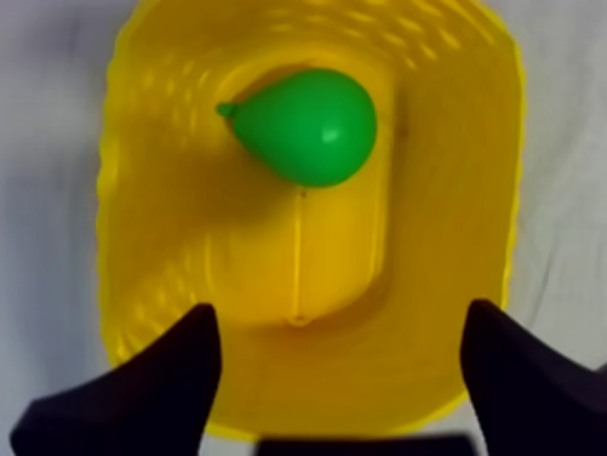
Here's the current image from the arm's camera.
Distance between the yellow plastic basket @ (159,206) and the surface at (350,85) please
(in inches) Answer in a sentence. The 3D distance between the yellow plastic basket @ (159,206) and the surface at (350,85) comes to 4.6 inches.
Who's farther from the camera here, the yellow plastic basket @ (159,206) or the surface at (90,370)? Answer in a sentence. Of the yellow plastic basket @ (159,206) and the surface at (90,370), the more distant from the viewpoint is the surface at (90,370).
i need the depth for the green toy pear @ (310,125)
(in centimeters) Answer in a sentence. In this image, the depth of the green toy pear @ (310,125) is roughly 22.9 centimeters.
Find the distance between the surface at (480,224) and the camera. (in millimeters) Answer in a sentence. In camera coordinates, the surface at (480,224) has a depth of 220 millimeters.
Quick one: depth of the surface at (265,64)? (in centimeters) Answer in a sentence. The distance from the camera to the surface at (265,64) is 27.8 centimeters.
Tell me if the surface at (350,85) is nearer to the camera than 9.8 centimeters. no
